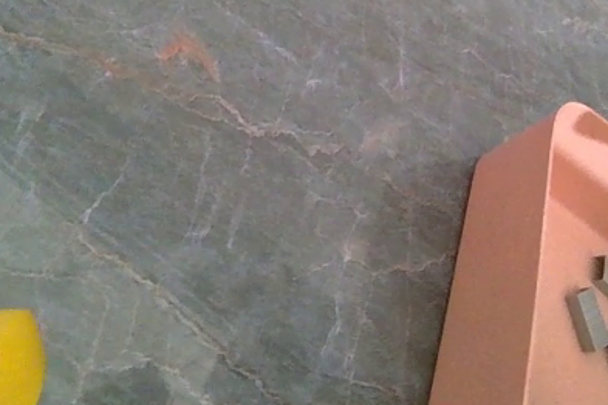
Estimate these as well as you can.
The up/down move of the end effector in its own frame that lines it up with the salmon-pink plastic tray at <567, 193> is 2.7 in down.
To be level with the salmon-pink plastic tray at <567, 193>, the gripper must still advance 5.7 in.
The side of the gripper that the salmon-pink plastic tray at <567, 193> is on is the right.
